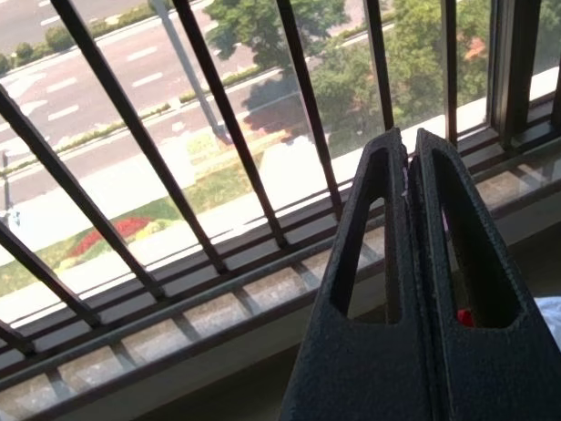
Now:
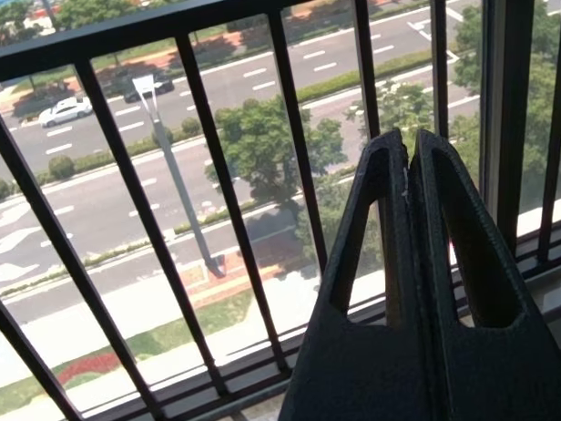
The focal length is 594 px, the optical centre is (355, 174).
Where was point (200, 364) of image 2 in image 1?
[198, 243]
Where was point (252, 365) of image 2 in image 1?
[251, 242]
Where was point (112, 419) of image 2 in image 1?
[116, 299]
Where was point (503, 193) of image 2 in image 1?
[517, 54]
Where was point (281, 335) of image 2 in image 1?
[280, 211]
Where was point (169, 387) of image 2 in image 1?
[171, 266]
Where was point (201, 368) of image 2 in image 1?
[201, 247]
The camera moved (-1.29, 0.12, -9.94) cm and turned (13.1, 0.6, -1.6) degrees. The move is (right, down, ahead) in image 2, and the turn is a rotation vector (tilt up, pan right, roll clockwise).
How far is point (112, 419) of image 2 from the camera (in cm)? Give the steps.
Match in image 1: (116, 299)
Lens distortion: small
With the camera's turn undone = (116, 299) rotated by (-13.1, -0.6, 1.6) degrees = (84, 444)
Shift in x = 84 - 112 = -28 px
Pixels from centre = 84 - 355 = -271 px
Depth = (focal length × move right - pixels from centre × move ahead) / shift = (594 × (-1.29) - (-271) × (-9.94)) / (-28) = (-766.26 - 2693.74) / (-28) = -3460 / (-28) = 123.6 cm
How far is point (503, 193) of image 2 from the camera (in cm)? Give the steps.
Match in image 1: (517, 54)
Lens distortion: small
With the camera's turn undone = (517, 54) rotated by (-13.1, -0.6, 1.6) degrees = (509, 196)
Shift in x = 509 - 503 = 6 px, too small to triangulate
Depth ≈ 132.0 cm
